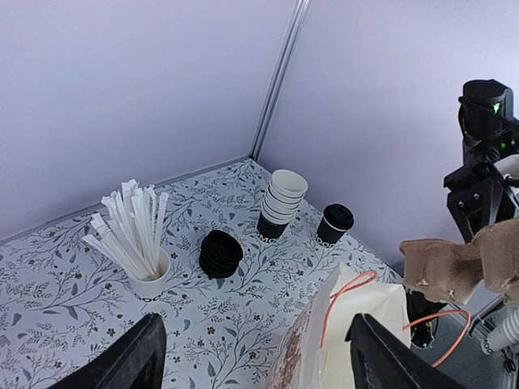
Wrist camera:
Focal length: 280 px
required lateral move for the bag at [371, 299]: Right.
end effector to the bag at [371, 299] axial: 0.200 meters.
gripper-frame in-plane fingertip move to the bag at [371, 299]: Right: 0.170 meters and down: 0.218 meters.
